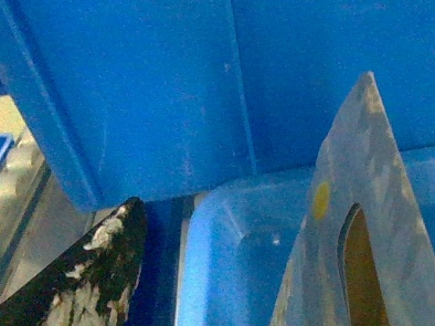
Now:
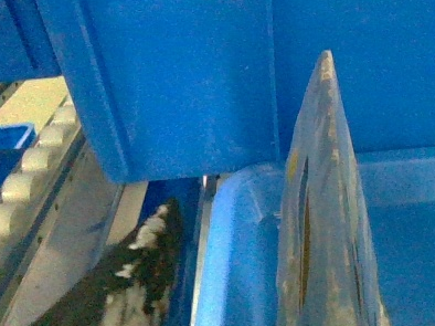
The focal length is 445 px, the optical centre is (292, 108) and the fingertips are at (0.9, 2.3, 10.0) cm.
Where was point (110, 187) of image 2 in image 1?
[81, 215]
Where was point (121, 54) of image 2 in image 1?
[75, 78]
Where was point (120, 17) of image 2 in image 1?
[69, 39]
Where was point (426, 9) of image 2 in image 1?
[404, 3]
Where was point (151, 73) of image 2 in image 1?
[111, 96]
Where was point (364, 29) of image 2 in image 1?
[339, 29]
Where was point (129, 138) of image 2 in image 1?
[95, 167]
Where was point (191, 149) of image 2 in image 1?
[163, 170]
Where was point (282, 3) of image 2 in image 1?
[246, 12]
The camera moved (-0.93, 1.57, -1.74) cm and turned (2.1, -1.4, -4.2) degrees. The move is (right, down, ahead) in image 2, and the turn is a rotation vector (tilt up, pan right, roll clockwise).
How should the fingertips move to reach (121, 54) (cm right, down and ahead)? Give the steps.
Same point in image 1: (75, 78)
Lens distortion: small
Without the rotation = (75, 78) rotated by (-2.1, 1.4, 4.2) degrees = (91, 79)
Shift in x = 91 - 121 = -30 px
Pixels from centre = 91 - 292 = -201 px
Depth = (focal length × move right - pixels from centre × move ahead) / shift = (445 × (-0.93) - (-201) × (-1.74)) / (-30) = (-413.85 - 349.74) / (-30) = -763.59 / (-30) = 25.5 cm
Right of the camera = (x - centre x) × depth / focal length = (121 - 292) × 25.5 / 445 = -9.8 cm
Down from the camera = (y - centre y) × depth / focal length = (54 - 108) × 25.5 / 445 = -3.1 cm
Offset = (right, down, depth) - fingertips = (-9.8, -3.1, 25.5) - (0.9, 2.3, 10.0) = (-10.7, -5.4, 15.5) cm
Between the fingers? no
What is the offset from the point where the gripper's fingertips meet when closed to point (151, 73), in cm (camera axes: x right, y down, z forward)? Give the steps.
Same point in image 1: (111, 96)
Lens distortion: small
Without the rotation = (111, 96) rotated by (-2.1, 1.4, 4.2) degrees = (124, 100)
Shift in x = 124 - 151 = -27 px
Pixels from centre = 124 - 292 = -168 px
Depth = (focal length × move right - pixels from centre × move ahead) / shift = (445 × (-0.93) - (-168) × (-1.74)) / (-27) = (-413.85 - 292.32) / (-27) = -706.17 / (-27) = 26.2 cm
Right of the camera = (x - centre x) × depth / focal length = (151 - 292) × 26.2 / 445 = -8.3 cm
Down from the camera = (y - centre y) × depth / focal length = (73 - 108) × 26.2 / 445 = -2.1 cm
Offset = (right, down, depth) - fingertips = (-8.3, -2.1, 26.2) - (0.9, 2.3, 10.0) = (-9.2, -4.4, 16.2) cm
Between the fingers? no
